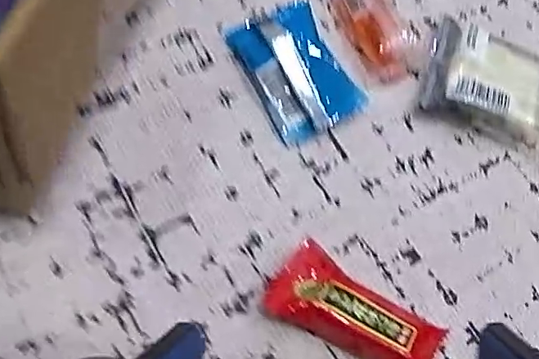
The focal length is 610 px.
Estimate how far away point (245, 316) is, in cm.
22.6
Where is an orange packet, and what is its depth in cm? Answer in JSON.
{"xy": [371, 28], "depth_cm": 29.7}
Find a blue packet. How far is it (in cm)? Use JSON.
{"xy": [297, 69], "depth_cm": 27.2}
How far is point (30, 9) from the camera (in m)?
0.147
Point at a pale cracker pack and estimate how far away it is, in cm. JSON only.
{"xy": [500, 83], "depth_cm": 29.9}
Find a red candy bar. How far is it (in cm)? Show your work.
Location: (353, 313)
Opposite edges: (275, 269), (435, 355)
Span in pixels = sqrt((435 - 275)^2 + (355 - 269)^2) = 182 px
Physical span ≈ 6.9 cm
Distance = focal length * physical span / span in pixels = 610 * 6.9 / 182 = 23.1 cm
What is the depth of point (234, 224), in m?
0.244
